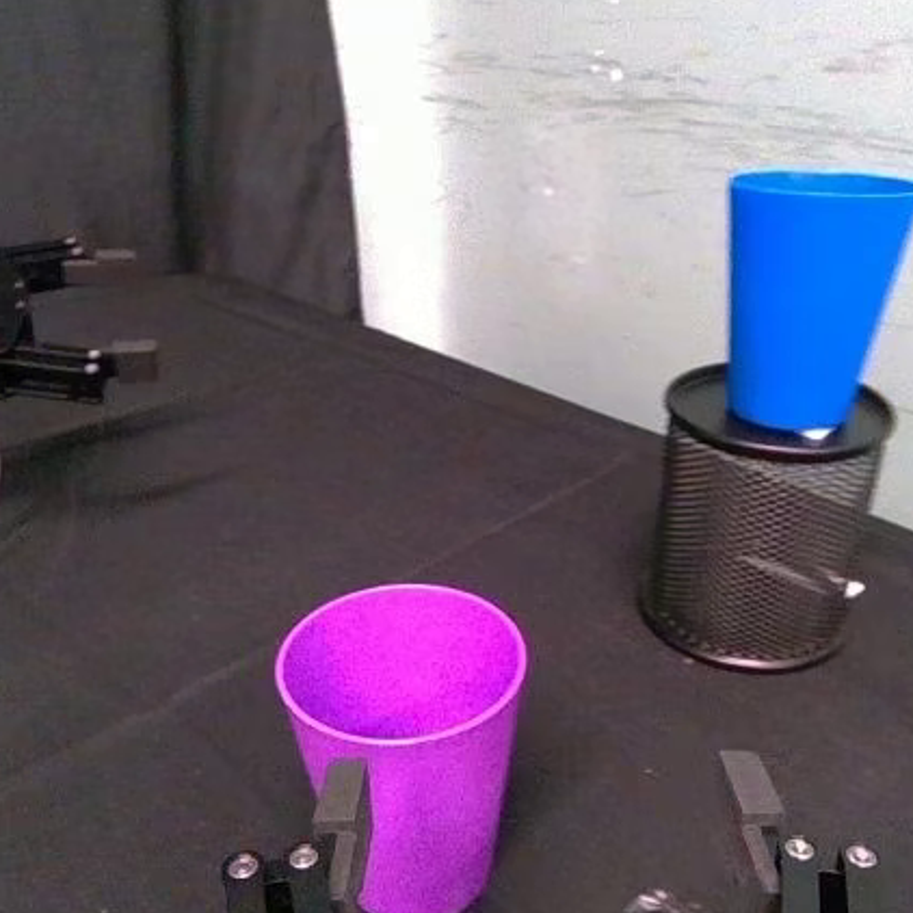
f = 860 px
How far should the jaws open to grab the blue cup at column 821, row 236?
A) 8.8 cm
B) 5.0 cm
B) 5.0 cm
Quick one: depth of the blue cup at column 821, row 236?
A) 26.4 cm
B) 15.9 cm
A) 26.4 cm
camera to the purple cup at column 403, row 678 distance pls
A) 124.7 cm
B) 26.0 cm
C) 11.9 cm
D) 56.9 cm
B) 26.0 cm
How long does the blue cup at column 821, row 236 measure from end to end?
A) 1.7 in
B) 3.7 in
B) 3.7 in
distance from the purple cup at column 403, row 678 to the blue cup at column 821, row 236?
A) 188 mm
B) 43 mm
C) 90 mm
A) 188 mm
